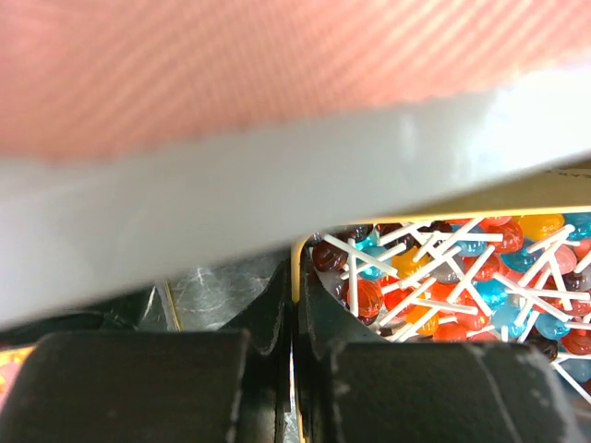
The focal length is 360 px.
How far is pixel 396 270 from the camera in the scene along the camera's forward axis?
14.5 centimetres

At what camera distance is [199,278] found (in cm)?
15.3

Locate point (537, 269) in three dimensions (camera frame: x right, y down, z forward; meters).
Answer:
(0.104, 0.020, 0.157)

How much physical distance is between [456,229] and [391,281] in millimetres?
34

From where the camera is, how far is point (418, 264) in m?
0.147

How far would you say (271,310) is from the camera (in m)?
0.092

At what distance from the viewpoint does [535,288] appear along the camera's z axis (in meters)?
0.161

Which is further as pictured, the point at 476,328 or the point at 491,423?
the point at 476,328

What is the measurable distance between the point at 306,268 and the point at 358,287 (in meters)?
0.027

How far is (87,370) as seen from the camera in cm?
3.3

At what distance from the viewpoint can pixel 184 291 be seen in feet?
0.507

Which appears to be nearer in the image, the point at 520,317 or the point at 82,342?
the point at 82,342

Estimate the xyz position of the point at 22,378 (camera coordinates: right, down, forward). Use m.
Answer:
(-0.025, 0.014, 0.033)

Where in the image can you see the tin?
(434, 210)

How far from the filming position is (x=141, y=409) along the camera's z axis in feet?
0.100

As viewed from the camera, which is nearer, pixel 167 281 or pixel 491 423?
pixel 491 423

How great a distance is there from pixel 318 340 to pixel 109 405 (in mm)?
46

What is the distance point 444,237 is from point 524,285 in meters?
0.049
